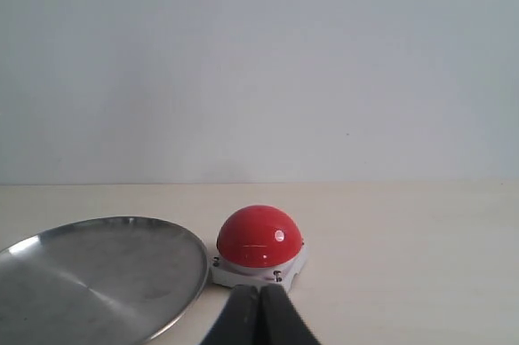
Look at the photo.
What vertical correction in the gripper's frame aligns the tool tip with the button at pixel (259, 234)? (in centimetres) down: 12.2 cm
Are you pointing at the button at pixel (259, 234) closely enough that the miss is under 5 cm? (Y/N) N
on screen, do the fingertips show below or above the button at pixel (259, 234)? below
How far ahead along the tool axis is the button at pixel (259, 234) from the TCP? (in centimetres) 30.7 cm
